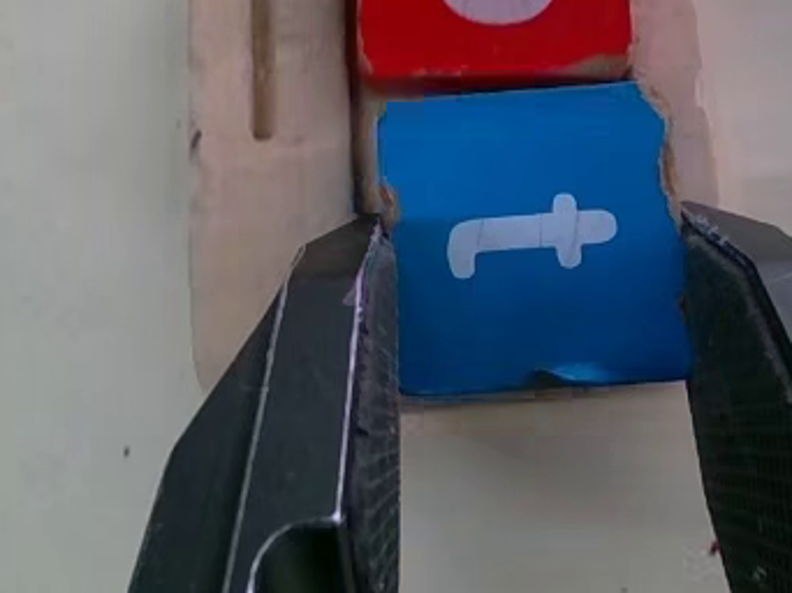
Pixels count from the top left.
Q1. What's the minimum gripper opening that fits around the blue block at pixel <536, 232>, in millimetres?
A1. 28 mm

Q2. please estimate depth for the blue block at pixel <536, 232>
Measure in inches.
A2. 3.7 in

